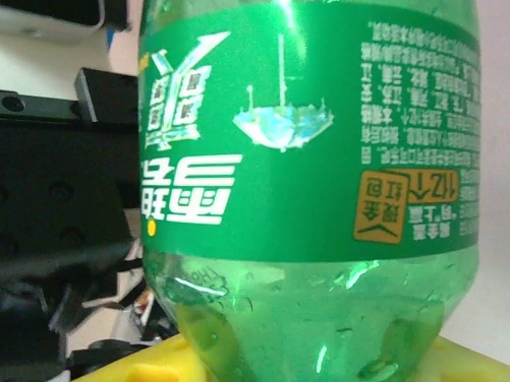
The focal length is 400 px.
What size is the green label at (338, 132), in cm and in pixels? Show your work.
Physical size ~ 5.7 cm
Edges: (139, 132), (478, 132)
Size in pixels = 478 - 139 = 339 px
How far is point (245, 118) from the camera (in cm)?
5.3
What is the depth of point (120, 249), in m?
0.121
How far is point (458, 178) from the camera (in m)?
0.062
